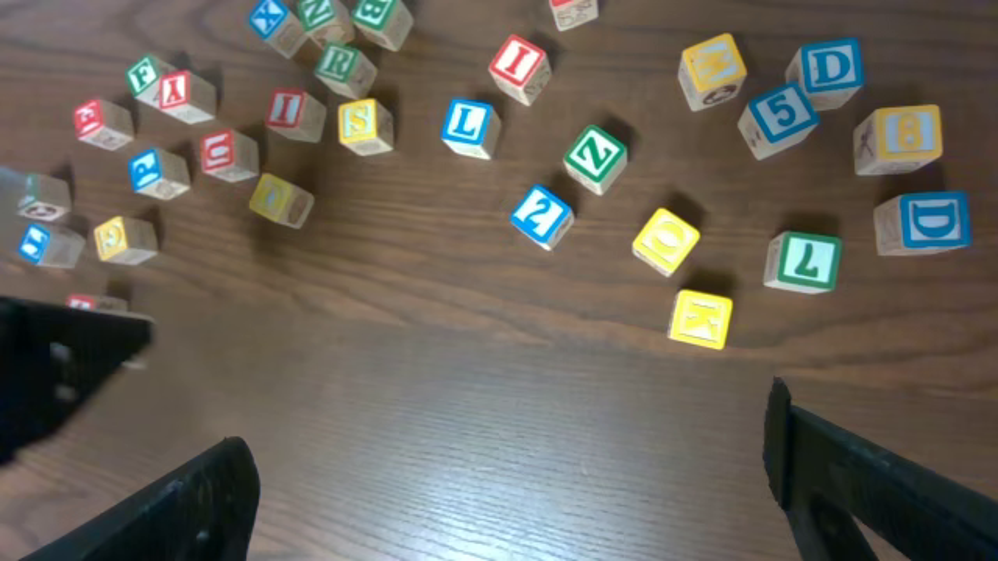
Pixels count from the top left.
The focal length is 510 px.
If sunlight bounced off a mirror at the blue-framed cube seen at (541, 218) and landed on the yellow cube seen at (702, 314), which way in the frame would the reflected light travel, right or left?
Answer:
right
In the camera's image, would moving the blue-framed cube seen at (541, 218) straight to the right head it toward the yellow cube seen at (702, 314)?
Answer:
yes
